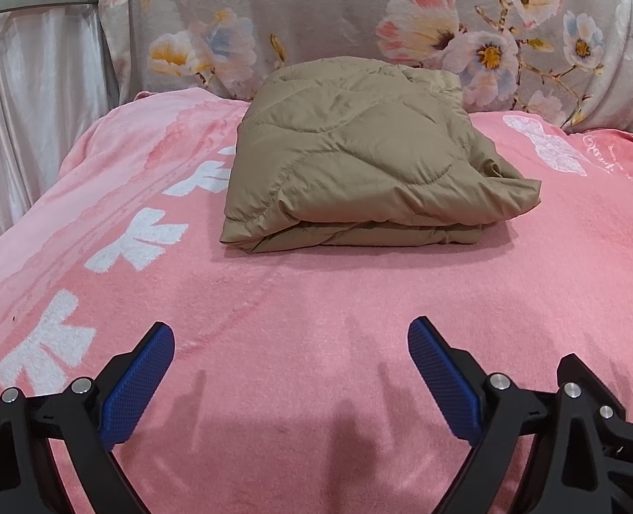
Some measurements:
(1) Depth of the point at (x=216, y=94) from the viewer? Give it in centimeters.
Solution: 64.5 cm
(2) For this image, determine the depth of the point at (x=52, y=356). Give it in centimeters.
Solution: 14.5 cm
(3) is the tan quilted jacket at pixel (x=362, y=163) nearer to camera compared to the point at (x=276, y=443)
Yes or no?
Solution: no
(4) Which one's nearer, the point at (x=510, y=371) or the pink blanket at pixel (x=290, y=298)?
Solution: the point at (x=510, y=371)
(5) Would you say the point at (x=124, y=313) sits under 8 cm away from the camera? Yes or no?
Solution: no
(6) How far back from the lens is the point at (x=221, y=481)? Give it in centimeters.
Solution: 10.7 cm
